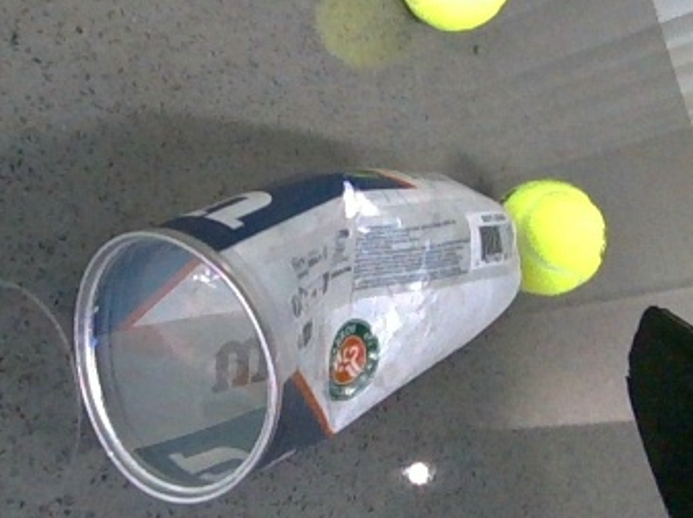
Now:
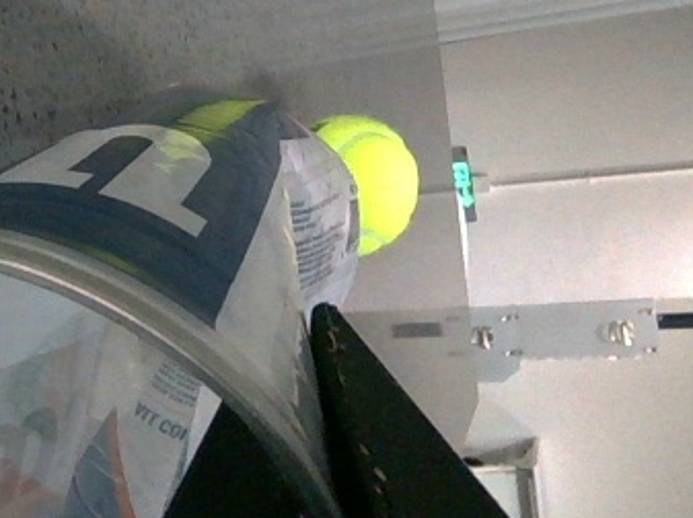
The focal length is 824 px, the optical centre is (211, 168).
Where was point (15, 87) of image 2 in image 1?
[274, 177]
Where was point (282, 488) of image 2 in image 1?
on the gripper
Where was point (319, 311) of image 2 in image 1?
on the gripper
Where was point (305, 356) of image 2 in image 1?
on the gripper
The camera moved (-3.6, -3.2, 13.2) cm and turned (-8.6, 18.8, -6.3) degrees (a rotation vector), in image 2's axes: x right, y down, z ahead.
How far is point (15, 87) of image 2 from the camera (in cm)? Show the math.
In image 1: (274, 177)
Lens distortion: small
Without the rotation = (274, 177) rotated by (8.6, -18.8, 6.3) degrees = (4, 42)
Shift in y = 42 - 87 = -45 px
Pixels from centre = 42 - 168 = -126 px
Depth = (focal length · move down - pixels from centre · move ahead) / shift = (824 · (-3.2) - (-126) · 13.2) / (-45) = (-2636.8 - (-1663.2)) / (-45) = -973.6 / (-45) = 21.6 cm
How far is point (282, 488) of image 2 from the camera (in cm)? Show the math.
In image 1: it moves with the camera, so can't triangulate
Estimated depth ≈ 6.9 cm
